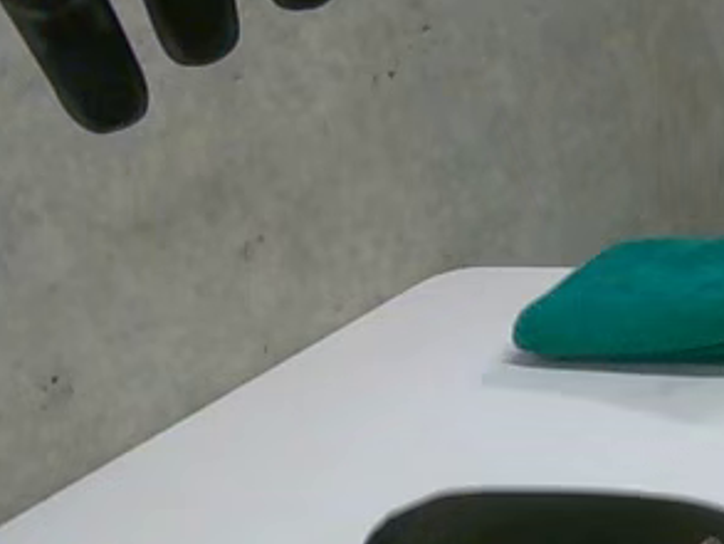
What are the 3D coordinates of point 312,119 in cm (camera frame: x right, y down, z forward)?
(-4.3, -13.9, 91.7)

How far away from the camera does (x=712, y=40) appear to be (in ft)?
4.871

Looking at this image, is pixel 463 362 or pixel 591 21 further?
pixel 591 21

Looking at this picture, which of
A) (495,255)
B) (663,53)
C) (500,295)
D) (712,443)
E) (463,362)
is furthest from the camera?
(663,53)

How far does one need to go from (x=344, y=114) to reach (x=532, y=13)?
33.4 centimetres

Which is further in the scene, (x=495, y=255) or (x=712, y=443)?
(x=495, y=255)

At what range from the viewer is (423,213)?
1.022m

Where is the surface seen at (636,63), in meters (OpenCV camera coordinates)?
(0.378, -0.288, 1.321)

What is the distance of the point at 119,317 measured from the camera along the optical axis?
0.782 meters

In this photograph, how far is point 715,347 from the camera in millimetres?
602

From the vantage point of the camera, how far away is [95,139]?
0.769 m

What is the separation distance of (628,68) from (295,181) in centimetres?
61.4

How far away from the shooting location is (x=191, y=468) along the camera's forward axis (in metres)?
0.708

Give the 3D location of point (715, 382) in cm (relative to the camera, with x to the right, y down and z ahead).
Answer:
(22.5, 6.9, 59.4)

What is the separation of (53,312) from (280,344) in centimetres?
21.4

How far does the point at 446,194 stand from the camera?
104.7 centimetres

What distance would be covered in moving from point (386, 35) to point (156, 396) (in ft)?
1.392

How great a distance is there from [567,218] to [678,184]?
0.991 ft

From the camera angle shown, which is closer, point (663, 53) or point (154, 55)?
point (154, 55)

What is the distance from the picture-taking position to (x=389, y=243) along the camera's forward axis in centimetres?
98.7

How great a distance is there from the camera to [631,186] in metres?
1.318

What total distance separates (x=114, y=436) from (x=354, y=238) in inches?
11.91

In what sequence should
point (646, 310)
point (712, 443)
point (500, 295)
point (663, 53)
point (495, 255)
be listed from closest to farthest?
point (712, 443)
point (646, 310)
point (500, 295)
point (495, 255)
point (663, 53)
